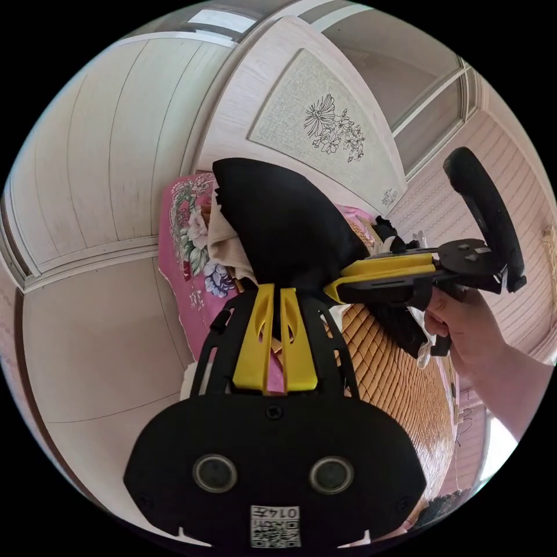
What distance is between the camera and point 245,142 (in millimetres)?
330

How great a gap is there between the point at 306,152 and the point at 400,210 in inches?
60.40

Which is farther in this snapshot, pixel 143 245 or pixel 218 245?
pixel 143 245

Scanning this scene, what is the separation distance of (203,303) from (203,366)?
18.1 centimetres

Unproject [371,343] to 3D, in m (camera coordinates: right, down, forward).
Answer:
(0.201, 0.130, 0.319)

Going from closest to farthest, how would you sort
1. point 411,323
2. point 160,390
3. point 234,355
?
point 234,355, point 411,323, point 160,390

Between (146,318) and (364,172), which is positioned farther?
(364,172)

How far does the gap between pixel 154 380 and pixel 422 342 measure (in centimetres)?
81.2

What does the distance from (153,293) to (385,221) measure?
1.795 metres

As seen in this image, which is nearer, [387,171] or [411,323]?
[411,323]

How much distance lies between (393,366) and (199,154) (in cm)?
71.7

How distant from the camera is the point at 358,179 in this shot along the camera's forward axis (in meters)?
0.707

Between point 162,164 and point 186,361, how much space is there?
70.7 cm

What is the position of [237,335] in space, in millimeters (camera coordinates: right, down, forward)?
(-22, 25, 78)

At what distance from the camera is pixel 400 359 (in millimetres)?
367

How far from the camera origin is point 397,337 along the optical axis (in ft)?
1.111

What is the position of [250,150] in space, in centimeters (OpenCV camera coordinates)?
(-8.5, -37.2, 35.9)

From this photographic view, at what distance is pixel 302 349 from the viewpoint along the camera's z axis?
0.074m

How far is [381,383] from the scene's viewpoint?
0.269 m

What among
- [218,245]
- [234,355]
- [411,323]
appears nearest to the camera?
[234,355]

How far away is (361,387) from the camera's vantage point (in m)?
0.240

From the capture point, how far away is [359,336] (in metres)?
0.309

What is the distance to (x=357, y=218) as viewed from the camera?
947 millimetres
